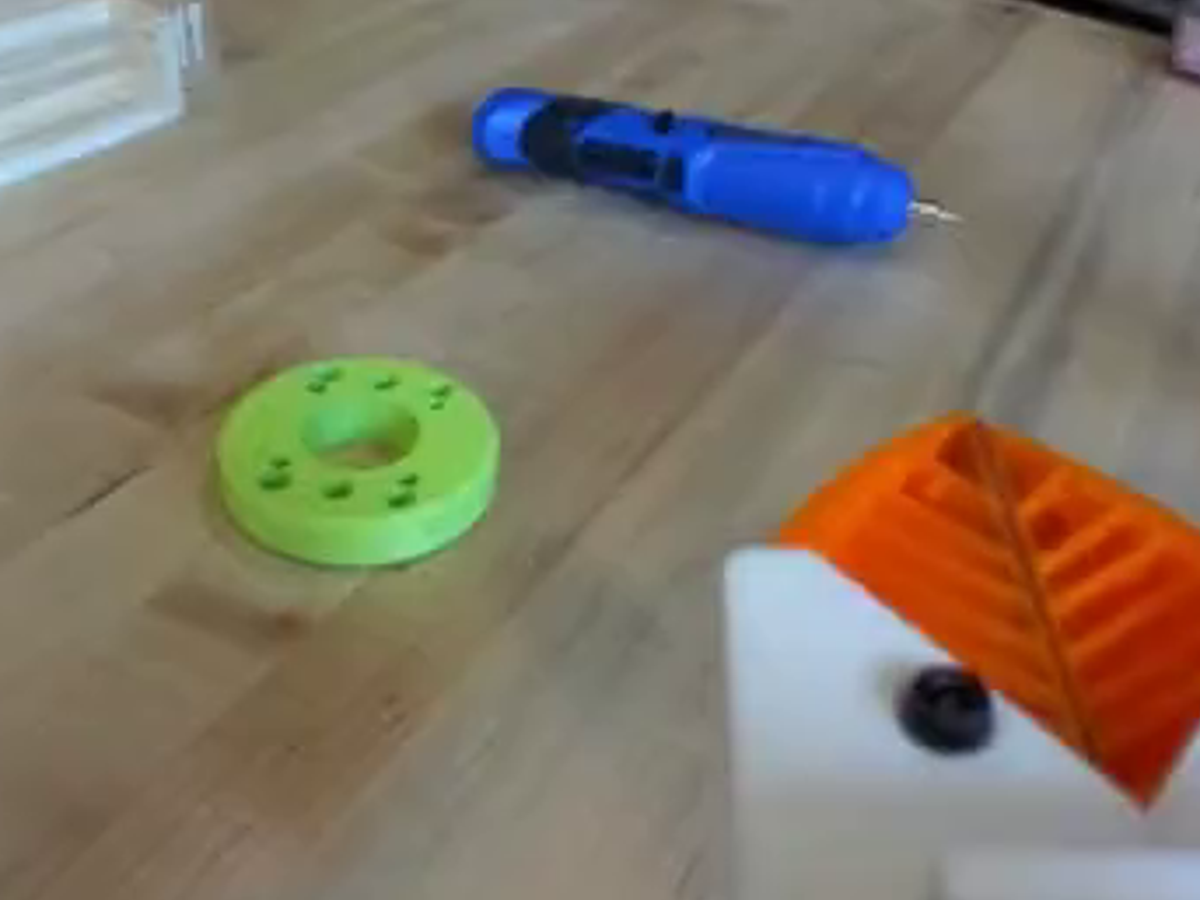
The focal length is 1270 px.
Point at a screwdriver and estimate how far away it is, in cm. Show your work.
Position in the image: (687, 162)
Edges: (474, 131), (915, 208)
Size in pixels = sqrt((915 - 474)^2 + (208 - 131)^2) = 448 px
Real size: about 20.6 cm
Depth = focal length * real size / size in pixels = 1270 * 20.6 / 448 = 58.4 cm
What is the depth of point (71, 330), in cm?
47.2
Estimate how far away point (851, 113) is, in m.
0.720
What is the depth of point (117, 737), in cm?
33.3
